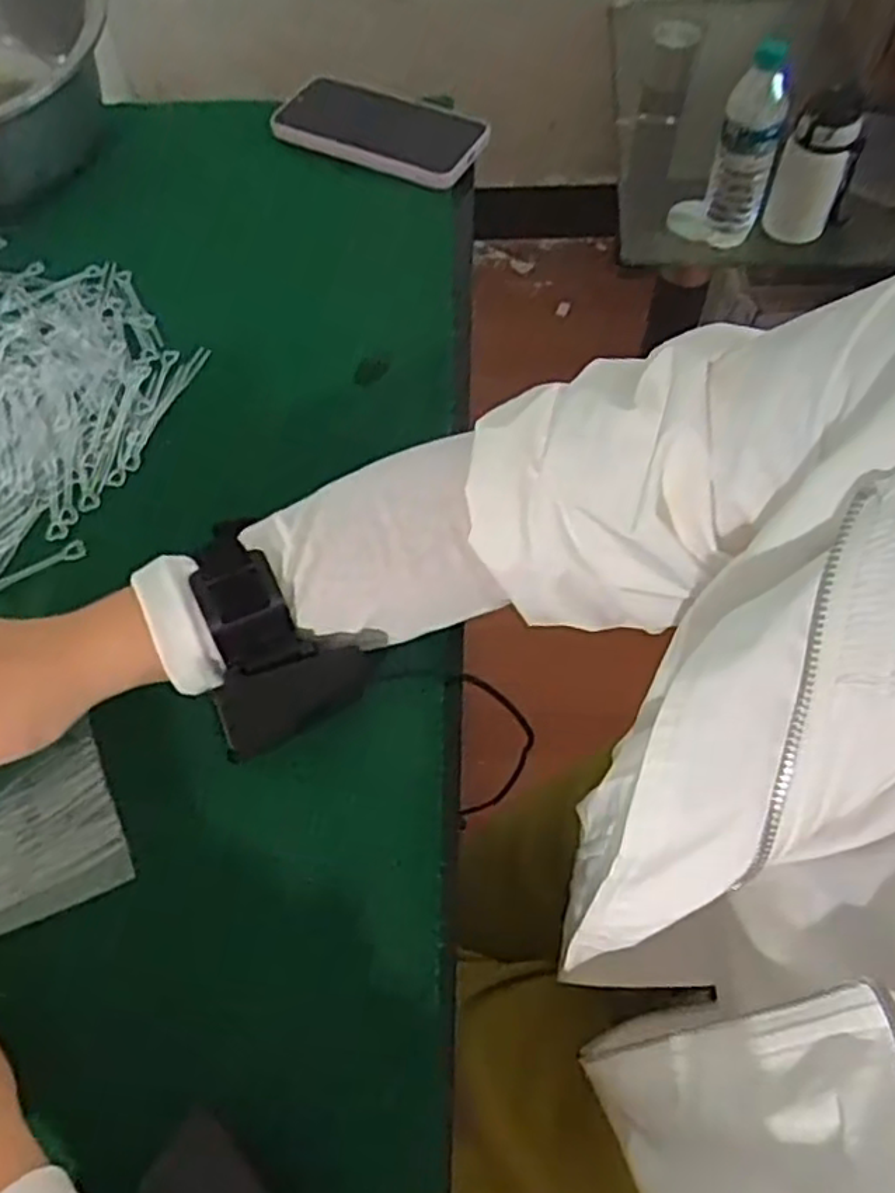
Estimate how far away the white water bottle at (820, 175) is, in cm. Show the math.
Endpoints: (844, 86), (791, 245)
Real span ≈ 20.0 cm
Apparent span = √((844 - 791)² + (245 - 86)²) = 168 px
Focal length ≈ 860 px
Depth = focal length · real span / apparent span = 860 · 20.0 / 168 = 102.4 cm
